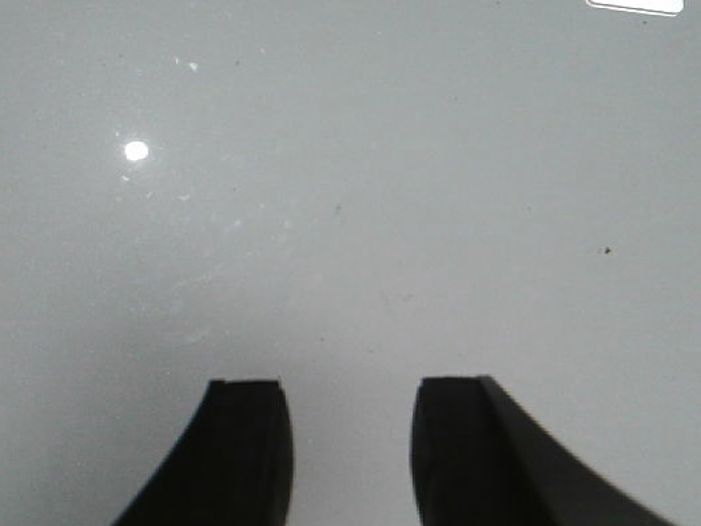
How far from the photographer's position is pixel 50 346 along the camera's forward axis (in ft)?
1.04

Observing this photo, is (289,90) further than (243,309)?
Yes

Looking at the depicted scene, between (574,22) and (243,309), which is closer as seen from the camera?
(243,309)

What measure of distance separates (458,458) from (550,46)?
38.7 cm

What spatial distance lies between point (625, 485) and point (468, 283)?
12.2cm

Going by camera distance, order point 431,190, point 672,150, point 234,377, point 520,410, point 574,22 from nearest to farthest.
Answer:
point 520,410 < point 234,377 < point 431,190 < point 672,150 < point 574,22

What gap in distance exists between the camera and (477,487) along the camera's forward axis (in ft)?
0.28

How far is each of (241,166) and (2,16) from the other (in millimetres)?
172

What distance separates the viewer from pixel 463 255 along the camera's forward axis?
359mm

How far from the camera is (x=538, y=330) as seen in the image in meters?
0.35

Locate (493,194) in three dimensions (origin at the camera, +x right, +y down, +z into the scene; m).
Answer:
(0.081, -0.039, 0.376)

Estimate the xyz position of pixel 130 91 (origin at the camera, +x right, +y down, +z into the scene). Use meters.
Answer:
(-0.127, -0.099, 0.375)

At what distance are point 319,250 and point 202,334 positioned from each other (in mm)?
75

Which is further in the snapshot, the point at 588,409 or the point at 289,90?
the point at 289,90

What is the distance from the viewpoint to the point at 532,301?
0.35 m

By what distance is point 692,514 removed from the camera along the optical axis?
1.055 feet

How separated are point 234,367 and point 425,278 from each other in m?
0.11

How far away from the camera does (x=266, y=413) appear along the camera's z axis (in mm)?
99

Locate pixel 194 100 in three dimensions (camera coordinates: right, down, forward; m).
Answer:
(-0.090, -0.094, 0.378)

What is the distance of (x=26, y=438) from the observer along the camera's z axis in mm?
300

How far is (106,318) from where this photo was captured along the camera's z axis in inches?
12.79

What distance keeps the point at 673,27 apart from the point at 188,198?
33.5 cm

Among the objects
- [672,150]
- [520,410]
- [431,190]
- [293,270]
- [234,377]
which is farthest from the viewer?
[672,150]
